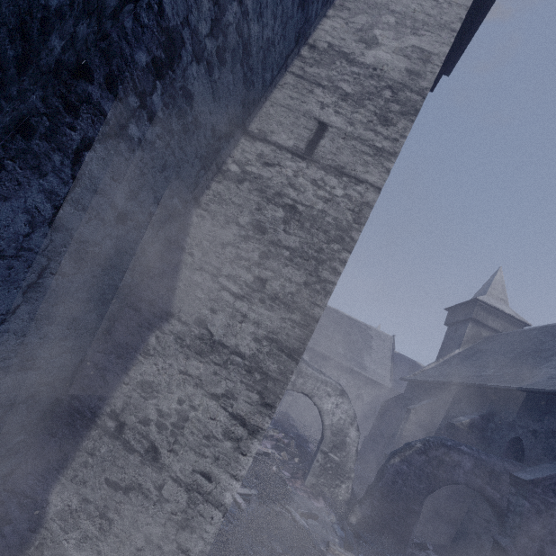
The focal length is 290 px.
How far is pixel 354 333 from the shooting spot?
110 feet

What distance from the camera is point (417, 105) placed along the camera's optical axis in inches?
204

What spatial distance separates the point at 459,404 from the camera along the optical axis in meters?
14.9

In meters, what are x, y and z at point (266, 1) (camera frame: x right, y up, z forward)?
(-0.15, 3.71, 3.91)

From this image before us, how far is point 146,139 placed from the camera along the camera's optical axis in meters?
3.08

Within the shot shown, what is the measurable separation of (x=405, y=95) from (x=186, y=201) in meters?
4.37

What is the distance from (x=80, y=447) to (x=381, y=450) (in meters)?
21.7

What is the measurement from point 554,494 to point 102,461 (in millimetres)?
11963

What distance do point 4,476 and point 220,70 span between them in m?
5.52

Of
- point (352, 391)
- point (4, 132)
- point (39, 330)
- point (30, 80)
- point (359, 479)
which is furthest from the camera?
point (352, 391)

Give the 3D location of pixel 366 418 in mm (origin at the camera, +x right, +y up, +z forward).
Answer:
(8790, -13966, 28248)

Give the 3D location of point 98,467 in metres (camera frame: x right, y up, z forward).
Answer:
(-2.17, -2.29, 3.48)

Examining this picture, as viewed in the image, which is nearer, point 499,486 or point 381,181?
point 381,181

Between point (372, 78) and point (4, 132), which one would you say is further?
point (372, 78)

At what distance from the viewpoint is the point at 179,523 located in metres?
3.31

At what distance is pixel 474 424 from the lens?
41.6 ft

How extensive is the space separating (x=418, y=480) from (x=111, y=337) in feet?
35.3

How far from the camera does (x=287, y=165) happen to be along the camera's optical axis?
15.7ft

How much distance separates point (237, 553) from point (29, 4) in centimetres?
676

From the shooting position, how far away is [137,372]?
3.80m

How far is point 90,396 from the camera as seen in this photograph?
372 centimetres

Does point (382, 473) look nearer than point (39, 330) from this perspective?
No

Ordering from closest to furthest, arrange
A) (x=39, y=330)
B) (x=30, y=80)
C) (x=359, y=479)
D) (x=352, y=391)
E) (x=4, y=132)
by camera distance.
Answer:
(x=30, y=80) < (x=4, y=132) < (x=39, y=330) < (x=359, y=479) < (x=352, y=391)
